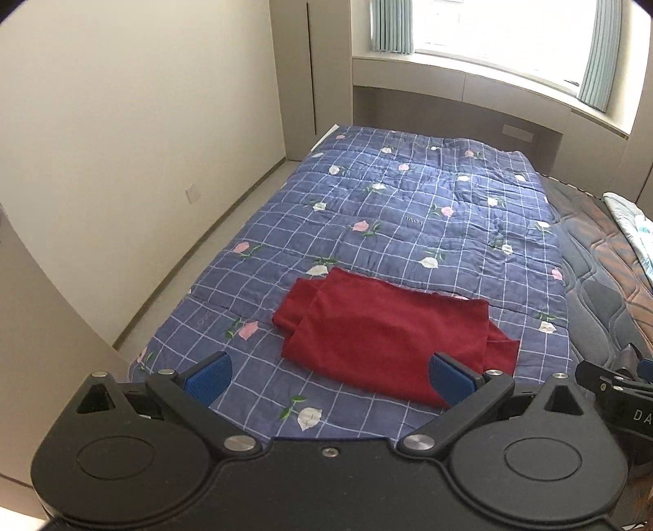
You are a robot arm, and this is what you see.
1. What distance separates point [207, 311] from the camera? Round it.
28 inches
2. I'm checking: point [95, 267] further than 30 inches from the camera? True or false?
true
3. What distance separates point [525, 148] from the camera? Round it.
74 inches
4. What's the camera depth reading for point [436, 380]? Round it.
5 inches
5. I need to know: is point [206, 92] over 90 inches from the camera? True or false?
false
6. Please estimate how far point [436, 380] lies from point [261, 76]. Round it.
83 inches
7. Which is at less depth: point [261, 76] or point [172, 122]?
point [172, 122]
